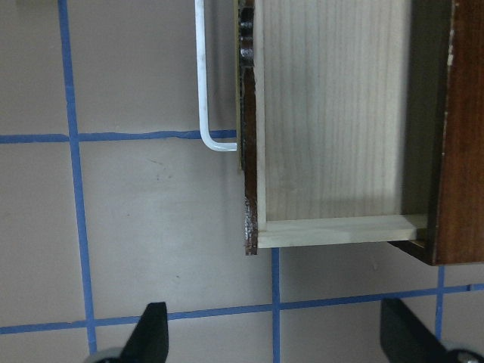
From the jaws, how far left or right is the white handle located at (219, 147)?
Options: 4.2 cm to the right | 4.2 cm to the left
4.2 cm to the left
Up or down in the image to point at the white handle located at (219, 147)?
Options: down | up
up
How far in front of the end effector tip, along its axis, is the white handle located at (219, 147)?
Options: 13.6 cm | 53.4 cm | 27.0 cm | 105.7 cm
27.0 cm
